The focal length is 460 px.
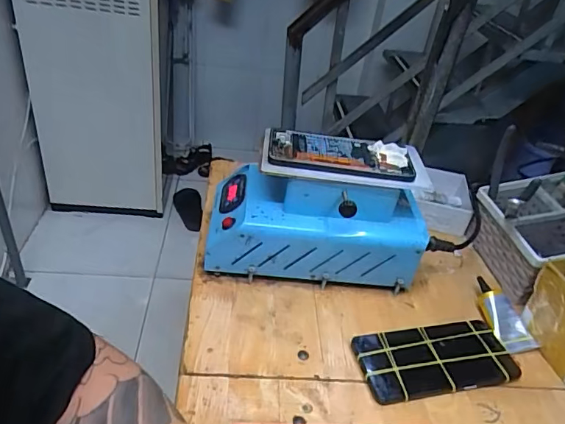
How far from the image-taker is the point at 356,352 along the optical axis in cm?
47.1

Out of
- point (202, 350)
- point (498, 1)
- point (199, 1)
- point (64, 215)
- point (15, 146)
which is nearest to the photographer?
point (202, 350)

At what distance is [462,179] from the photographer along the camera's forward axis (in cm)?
72.6

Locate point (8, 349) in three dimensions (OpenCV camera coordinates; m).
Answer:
(-0.167, 0.084, 0.282)

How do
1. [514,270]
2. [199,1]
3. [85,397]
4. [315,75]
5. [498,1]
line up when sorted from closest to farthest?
1. [85,397]
2. [514,270]
3. [498,1]
4. [315,75]
5. [199,1]

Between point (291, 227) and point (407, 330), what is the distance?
16.7 cm

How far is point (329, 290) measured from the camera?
21.56 inches

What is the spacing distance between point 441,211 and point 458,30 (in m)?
0.242

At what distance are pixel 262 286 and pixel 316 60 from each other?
0.879 meters

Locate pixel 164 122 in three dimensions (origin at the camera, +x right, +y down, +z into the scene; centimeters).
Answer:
(-65.5, -49.6, 256.9)

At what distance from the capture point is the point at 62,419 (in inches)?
12.69

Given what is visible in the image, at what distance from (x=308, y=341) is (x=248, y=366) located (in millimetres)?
70

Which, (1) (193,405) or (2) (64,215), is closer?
(1) (193,405)

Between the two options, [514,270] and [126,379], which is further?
[514,270]

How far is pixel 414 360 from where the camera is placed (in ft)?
1.541

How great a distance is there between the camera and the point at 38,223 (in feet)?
6.243

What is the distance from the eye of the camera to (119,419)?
12.38 inches

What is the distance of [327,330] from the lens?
496 mm

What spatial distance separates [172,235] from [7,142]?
661 mm

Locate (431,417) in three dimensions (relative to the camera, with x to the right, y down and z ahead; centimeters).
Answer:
(13.7, 18.9, 42.5)

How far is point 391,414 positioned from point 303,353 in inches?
3.93

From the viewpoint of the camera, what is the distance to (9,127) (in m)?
1.610

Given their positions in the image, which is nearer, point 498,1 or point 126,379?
point 126,379
